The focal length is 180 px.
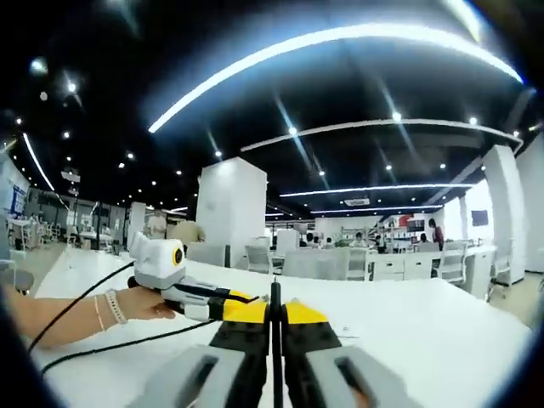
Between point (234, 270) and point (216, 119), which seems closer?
point (234, 270)

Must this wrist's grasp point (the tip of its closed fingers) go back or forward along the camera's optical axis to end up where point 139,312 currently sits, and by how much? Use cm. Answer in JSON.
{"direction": "forward", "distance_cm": 5.8}

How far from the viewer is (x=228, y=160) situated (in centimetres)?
328.6

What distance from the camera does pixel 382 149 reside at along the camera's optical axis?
310.5 cm

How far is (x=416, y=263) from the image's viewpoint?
1.616 m

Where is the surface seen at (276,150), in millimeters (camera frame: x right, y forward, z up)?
(56, 3644, 1429)

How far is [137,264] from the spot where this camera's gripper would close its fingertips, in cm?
21.3

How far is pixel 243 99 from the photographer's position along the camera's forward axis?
88.89 inches

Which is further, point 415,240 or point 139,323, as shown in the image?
point 415,240

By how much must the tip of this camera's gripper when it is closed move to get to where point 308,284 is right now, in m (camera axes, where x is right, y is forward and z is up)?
(0.165, 0.720, -0.285)

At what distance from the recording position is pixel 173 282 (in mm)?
220

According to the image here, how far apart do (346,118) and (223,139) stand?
2.354m

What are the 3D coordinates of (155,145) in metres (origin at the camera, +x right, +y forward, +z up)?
(-2.599, 3.088, 1.567)

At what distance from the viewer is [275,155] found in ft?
12.730

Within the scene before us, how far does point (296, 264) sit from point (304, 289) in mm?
415

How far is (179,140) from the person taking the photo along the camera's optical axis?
311.2cm

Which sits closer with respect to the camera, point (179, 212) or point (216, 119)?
point (216, 119)

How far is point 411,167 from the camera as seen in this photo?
11.305 feet

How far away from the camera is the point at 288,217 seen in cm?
567.5

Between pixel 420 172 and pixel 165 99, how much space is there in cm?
589.6

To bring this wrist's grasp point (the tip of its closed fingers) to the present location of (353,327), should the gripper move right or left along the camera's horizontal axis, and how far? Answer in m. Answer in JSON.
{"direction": "right", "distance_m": 0.180}

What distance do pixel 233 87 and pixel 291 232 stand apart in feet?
7.525

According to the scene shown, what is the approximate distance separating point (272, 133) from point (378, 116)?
198.2 centimetres

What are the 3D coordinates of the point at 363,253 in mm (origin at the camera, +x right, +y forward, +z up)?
(1089, 1960, -450)

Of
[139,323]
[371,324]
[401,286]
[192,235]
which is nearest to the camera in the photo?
[139,323]

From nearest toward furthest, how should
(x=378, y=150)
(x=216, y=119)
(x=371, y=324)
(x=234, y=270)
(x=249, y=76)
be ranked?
1. (x=371, y=324)
2. (x=234, y=270)
3. (x=249, y=76)
4. (x=216, y=119)
5. (x=378, y=150)

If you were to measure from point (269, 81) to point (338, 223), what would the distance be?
14.718 feet
